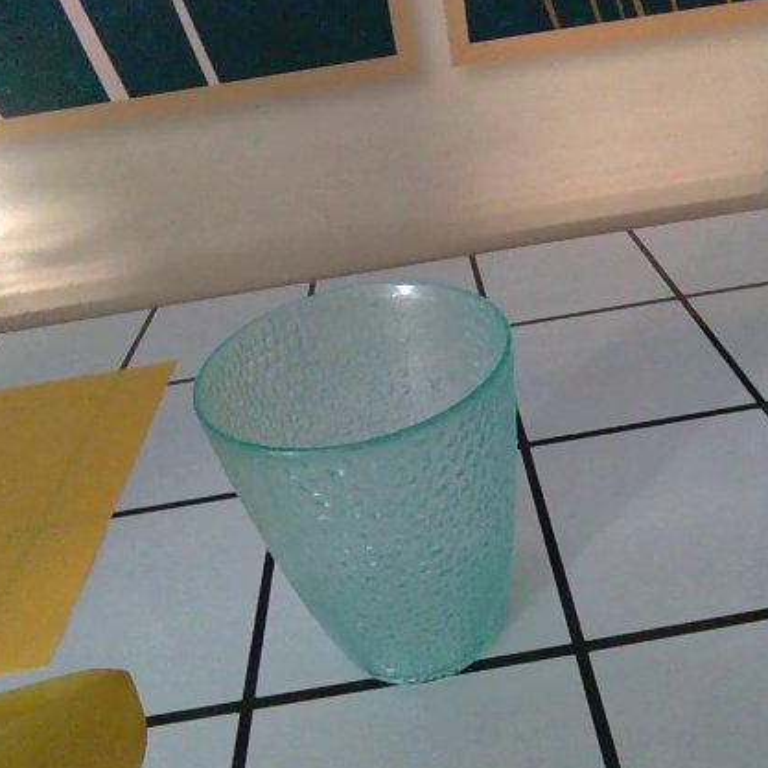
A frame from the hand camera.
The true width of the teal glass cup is 66 millimetres.
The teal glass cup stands 100 millimetres high.
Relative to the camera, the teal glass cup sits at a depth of 198 millimetres.
